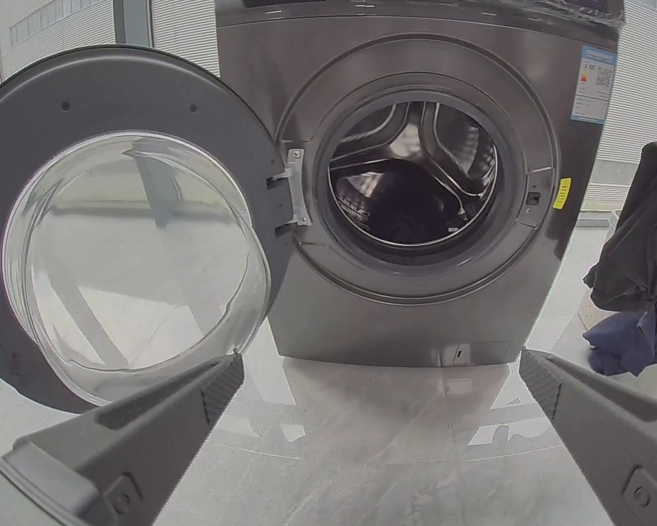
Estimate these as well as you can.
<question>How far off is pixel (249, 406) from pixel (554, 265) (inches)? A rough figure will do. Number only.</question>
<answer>28</answer>
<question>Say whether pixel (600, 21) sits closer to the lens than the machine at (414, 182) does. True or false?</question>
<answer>true</answer>
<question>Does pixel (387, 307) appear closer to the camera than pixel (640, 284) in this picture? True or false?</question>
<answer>false</answer>
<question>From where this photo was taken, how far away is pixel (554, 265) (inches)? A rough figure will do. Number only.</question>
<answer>18</answer>
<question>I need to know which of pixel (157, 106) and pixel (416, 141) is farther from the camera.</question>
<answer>pixel (416, 141)</answer>
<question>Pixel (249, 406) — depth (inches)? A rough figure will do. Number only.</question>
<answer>26</answer>
